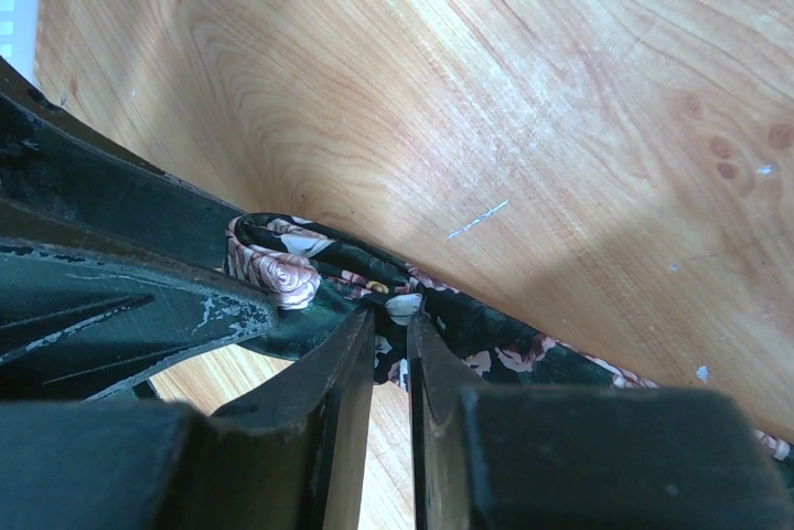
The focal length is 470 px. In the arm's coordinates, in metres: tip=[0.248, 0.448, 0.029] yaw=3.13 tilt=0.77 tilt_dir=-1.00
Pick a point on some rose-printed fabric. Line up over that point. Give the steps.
Rose-printed fabric: pixel (321, 271)
Where the gripper would land: (389, 319)
Error right in the image ≈ -0.017 m
Error up in the image ≈ 0.016 m
Image right, in the arm's axes = (cos(yaw), sin(yaw)) = (cos(3.13), sin(3.13)) = (-1.000, 0.012)
Image up, in the arm's axes = (-sin(yaw), cos(yaw)) = (-0.012, -1.000)
Move = error right · image right + error up · image up = -0.017 · (-1.000, 0.012) + 0.016 · (-0.012, -1.000) = (0.017, -0.016) m
Goal = tip + move = (0.248, 0.448) + (0.017, -0.016) = (0.265, 0.432) m
Distance to move = √(0.017² + (-0.016)²) = 0.023 m
Lined up already (within 0.02 m)? 0.023 ≥ 0.02, so no
